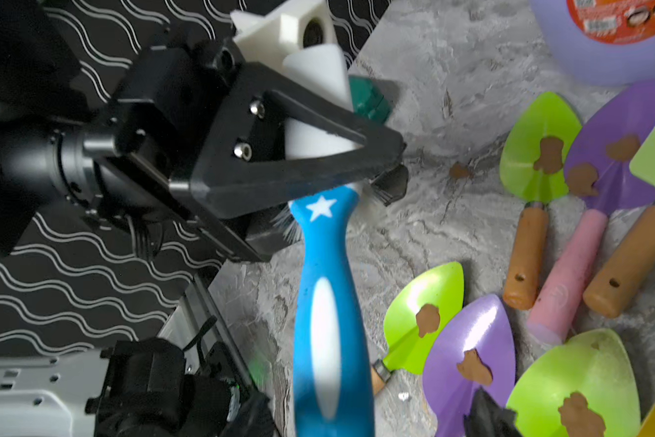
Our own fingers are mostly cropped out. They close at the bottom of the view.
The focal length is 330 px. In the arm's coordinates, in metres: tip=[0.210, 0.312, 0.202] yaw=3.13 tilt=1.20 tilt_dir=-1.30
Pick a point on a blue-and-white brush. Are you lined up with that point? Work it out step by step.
Blue-and-white brush: pixel (328, 324)
Going straight down, the gripper lands at: (387, 415)
Error right in the picture ≈ -0.010 m
Error up in the picture ≈ 0.022 m
Picture right, in the arm's axes = (cos(yaw), sin(yaw)) = (cos(3.13), sin(3.13)) = (-1.000, 0.012)
Picture up, in the arm's axes = (-sin(yaw), cos(yaw)) = (-0.012, -1.000)
Move = error right × picture right + error up × picture up = -0.010 × (-1.000, 0.012) + 0.022 × (-0.012, -1.000) = (0.010, -0.022) m
Goal = tip + move = (0.210, 0.312) + (0.010, -0.022) = (0.220, 0.290) m
Distance to move = √(0.010² + (-0.022)²) = 0.024 m
Lined up (within 0.02 m)? 0.024 ≥ 0.02, so no
